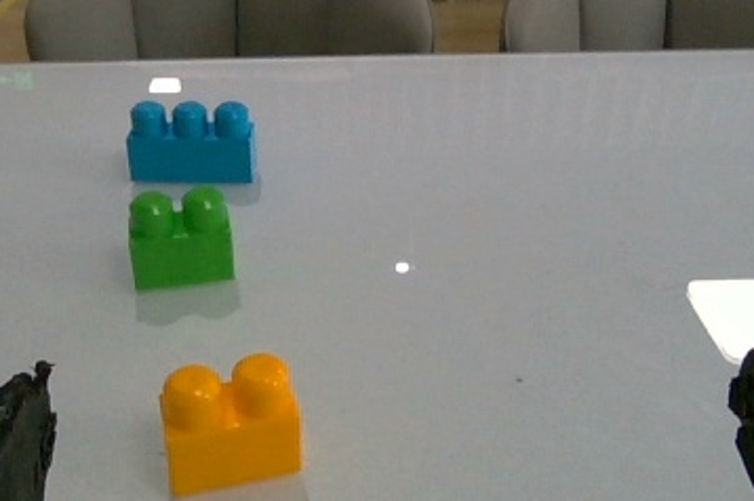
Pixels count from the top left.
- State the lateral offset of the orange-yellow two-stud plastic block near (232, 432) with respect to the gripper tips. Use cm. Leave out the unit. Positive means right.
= -3.7
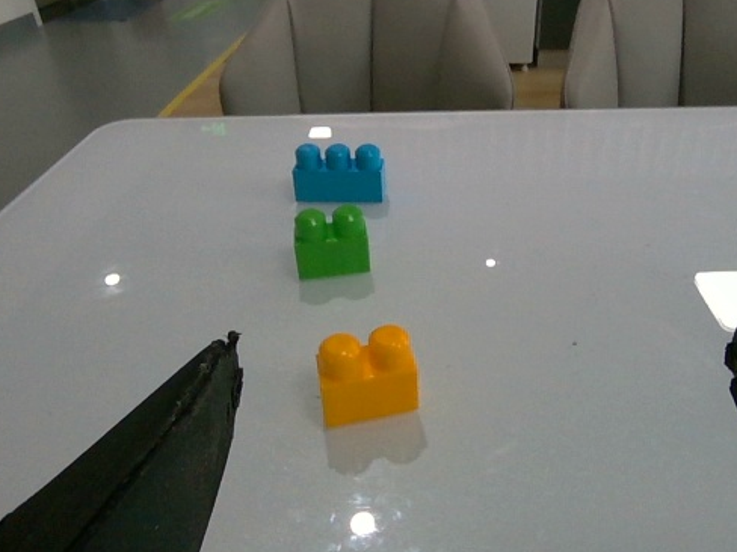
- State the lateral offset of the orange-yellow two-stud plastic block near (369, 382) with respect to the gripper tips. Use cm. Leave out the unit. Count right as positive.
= -3.7
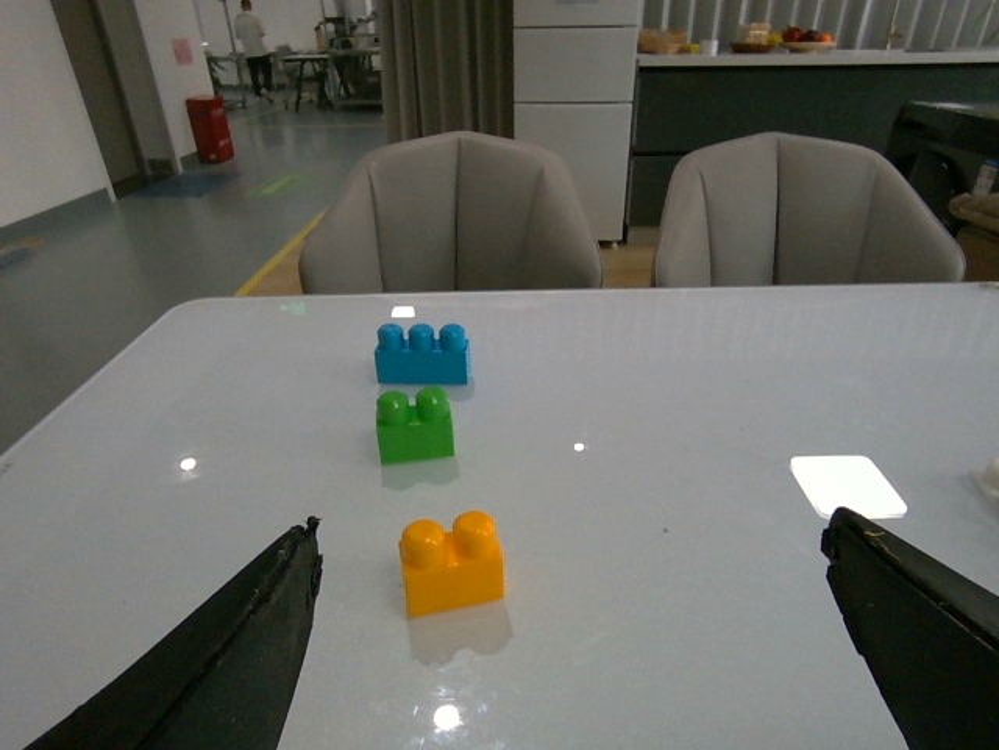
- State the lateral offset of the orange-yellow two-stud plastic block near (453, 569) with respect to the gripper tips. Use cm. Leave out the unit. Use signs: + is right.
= -3.7
